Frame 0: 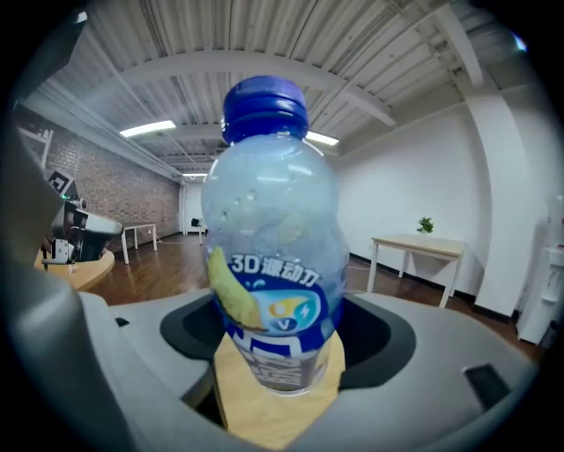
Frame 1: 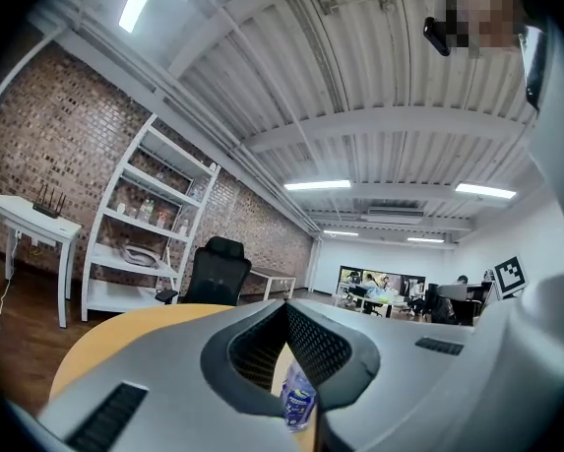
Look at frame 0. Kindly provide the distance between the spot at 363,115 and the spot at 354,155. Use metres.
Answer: About 0.8 m.
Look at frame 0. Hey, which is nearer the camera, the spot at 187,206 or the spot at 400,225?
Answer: The spot at 400,225.
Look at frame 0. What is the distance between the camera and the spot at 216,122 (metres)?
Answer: About 2.0 m.
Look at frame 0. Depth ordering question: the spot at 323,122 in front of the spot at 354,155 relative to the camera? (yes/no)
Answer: Yes.
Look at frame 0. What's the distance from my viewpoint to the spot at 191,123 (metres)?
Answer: About 1.9 m.
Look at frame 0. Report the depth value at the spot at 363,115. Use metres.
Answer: About 1.7 m.
